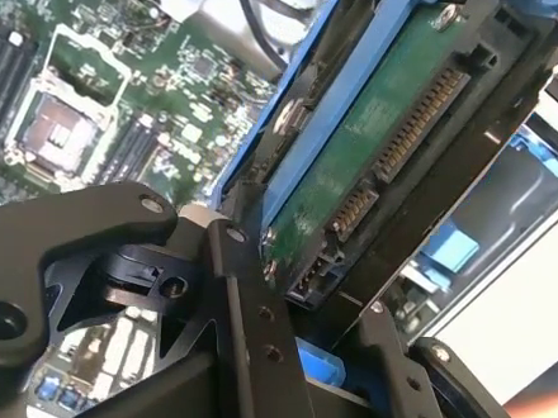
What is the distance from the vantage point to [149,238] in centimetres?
10.5

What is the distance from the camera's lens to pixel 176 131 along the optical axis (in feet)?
1.506

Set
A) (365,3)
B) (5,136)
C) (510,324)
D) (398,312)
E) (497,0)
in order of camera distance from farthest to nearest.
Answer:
1. (510,324)
2. (5,136)
3. (398,312)
4. (365,3)
5. (497,0)

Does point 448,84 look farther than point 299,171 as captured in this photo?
No

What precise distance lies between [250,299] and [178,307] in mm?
24

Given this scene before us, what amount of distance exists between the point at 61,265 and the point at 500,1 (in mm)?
93

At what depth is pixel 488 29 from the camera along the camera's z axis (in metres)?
0.096

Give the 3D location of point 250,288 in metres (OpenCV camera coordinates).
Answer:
(-0.006, 0.015, 0.097)

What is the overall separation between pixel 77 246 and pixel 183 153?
388mm

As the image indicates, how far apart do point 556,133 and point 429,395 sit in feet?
0.896

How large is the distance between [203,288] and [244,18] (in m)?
0.372

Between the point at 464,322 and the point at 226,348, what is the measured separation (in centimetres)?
58.1

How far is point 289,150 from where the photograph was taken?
0.152 metres

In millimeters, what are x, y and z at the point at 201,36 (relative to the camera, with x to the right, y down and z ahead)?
(-66, -145, 431)

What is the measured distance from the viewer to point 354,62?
13.4 centimetres

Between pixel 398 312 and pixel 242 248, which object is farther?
pixel 398 312

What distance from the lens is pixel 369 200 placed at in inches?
4.28

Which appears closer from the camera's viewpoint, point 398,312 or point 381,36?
point 381,36

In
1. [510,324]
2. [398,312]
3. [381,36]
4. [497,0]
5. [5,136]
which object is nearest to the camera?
[497,0]

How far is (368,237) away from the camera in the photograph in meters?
0.110

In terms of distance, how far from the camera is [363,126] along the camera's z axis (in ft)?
0.383

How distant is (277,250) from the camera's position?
0.418 feet

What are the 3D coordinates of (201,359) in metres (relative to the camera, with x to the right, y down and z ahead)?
(-0.013, 0.026, 0.084)
